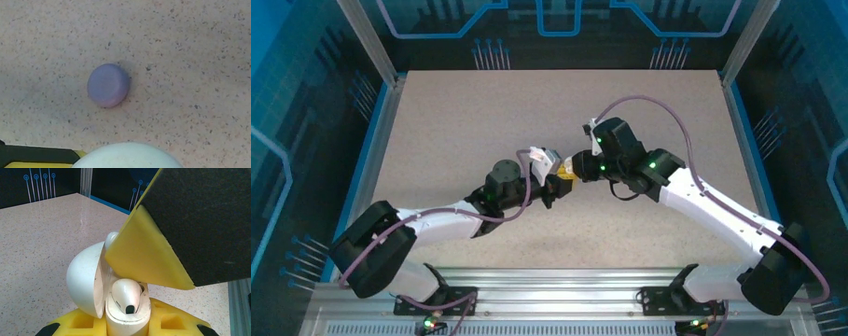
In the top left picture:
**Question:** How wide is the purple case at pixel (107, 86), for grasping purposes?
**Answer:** My estimate is 49 mm.

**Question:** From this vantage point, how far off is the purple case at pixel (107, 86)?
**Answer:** It's about 332 mm away.

